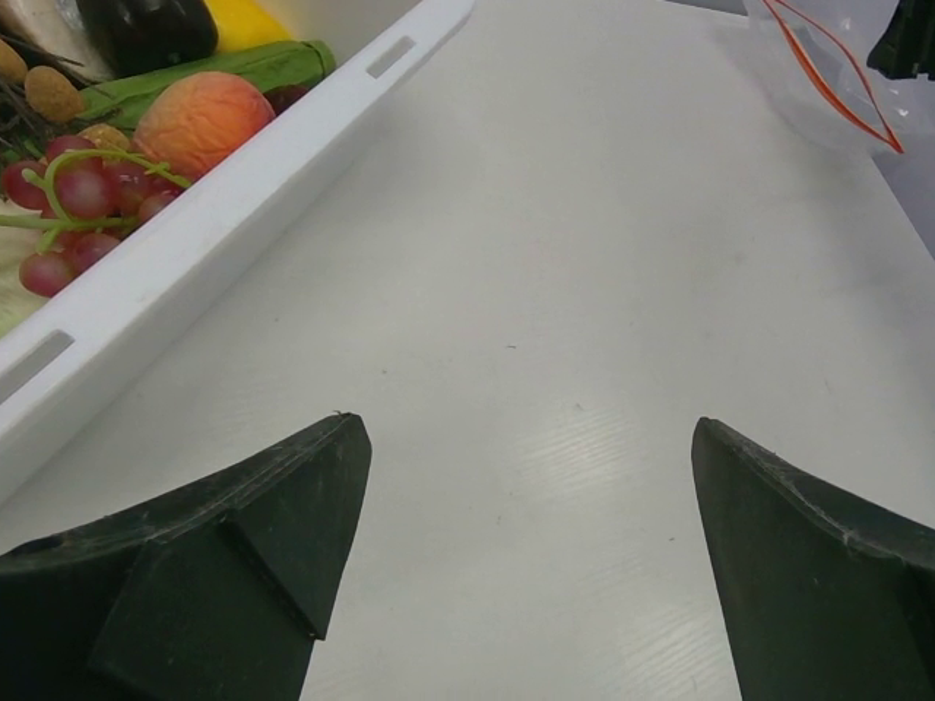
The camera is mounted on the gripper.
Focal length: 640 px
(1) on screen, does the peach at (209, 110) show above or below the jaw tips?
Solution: In the photo, the peach at (209, 110) is above the jaw tips.
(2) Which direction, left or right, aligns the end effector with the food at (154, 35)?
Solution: Left for the food at (154, 35).
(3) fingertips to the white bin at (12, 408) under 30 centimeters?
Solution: yes
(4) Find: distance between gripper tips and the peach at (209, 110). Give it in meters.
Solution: About 0.241 meters straight-line.
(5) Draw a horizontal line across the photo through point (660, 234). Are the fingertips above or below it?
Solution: The fingertips appear below point (660, 234) in the photo.
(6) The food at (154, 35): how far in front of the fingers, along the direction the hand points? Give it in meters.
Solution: Roughly 0.259 meters ahead of the tips.
